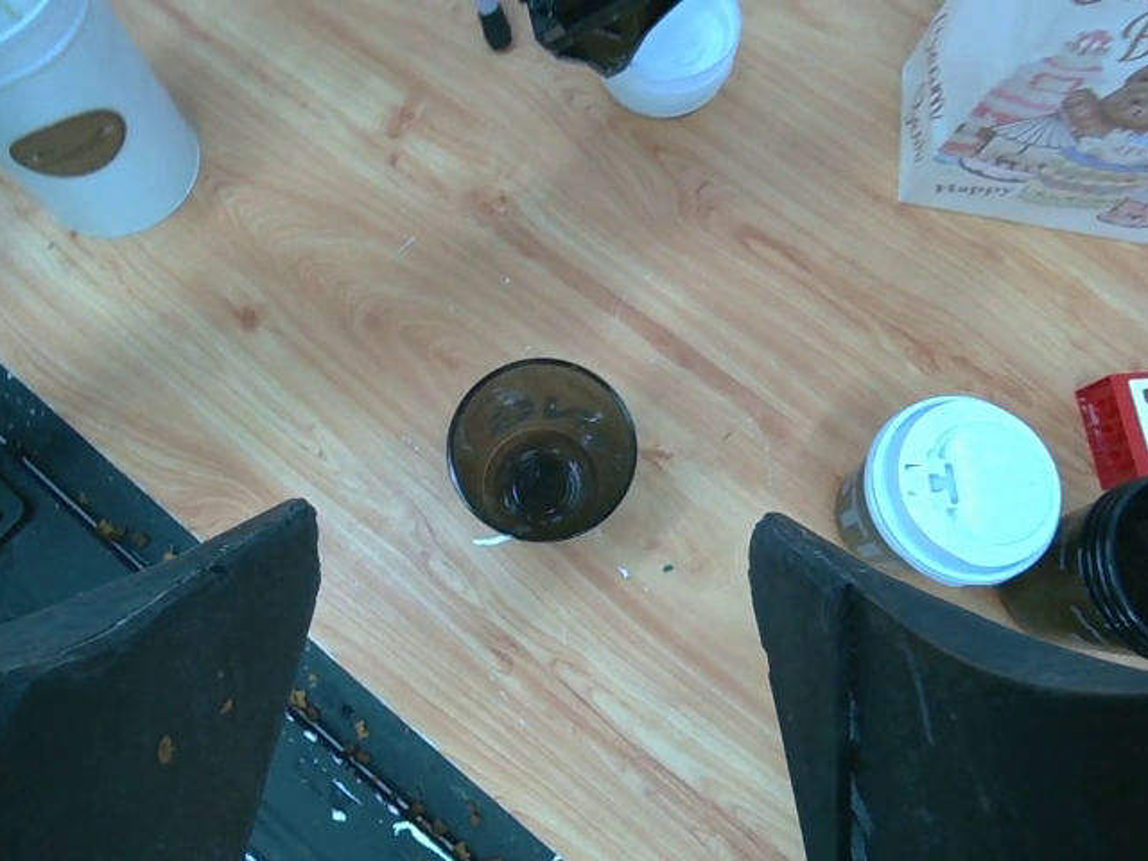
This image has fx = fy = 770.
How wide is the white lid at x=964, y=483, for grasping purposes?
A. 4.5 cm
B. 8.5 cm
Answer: B. 8.5 cm
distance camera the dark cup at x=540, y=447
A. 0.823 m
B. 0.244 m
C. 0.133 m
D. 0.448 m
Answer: D. 0.448 m
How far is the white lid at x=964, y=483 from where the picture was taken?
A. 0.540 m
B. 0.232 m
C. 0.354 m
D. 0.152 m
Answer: C. 0.354 m
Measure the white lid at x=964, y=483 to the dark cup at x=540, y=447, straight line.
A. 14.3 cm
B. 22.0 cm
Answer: B. 22.0 cm
